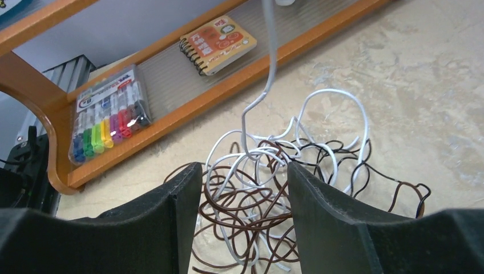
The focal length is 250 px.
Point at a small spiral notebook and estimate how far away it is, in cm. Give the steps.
Location: (220, 40)
Edge pixels: (190, 60), (241, 28)
Span in pixels = √((241 - 190)² + (60 - 28)²) = 60 px
True span ≈ 8.5 cm
Distance = focal length × true span / span in pixels = 250 × 8.5 / 60 = 35.4 cm
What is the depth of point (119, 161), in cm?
29.2
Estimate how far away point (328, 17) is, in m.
0.334
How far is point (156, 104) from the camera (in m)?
0.323
